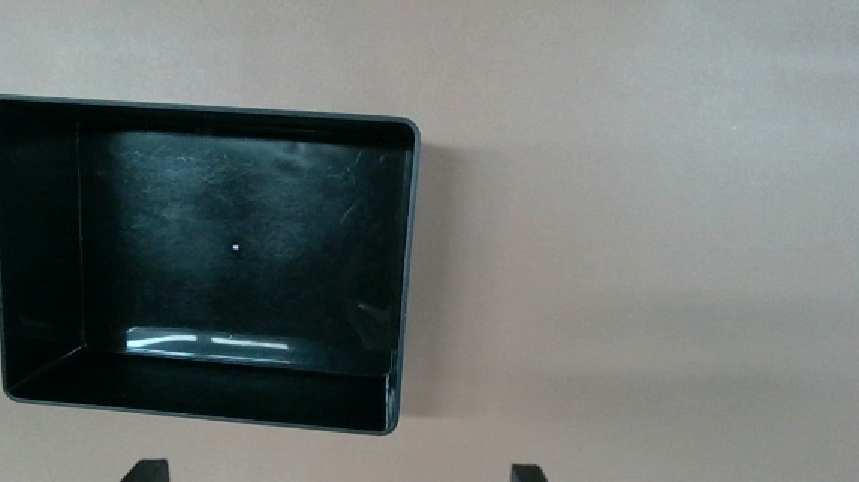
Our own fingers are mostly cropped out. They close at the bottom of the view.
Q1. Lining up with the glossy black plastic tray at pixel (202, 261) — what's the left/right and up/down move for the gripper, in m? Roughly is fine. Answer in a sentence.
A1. The offset is 0.15 meters to the left and 0.02 meters up.

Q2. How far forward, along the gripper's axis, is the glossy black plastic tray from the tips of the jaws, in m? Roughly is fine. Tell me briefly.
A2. Still 0.37 meters.

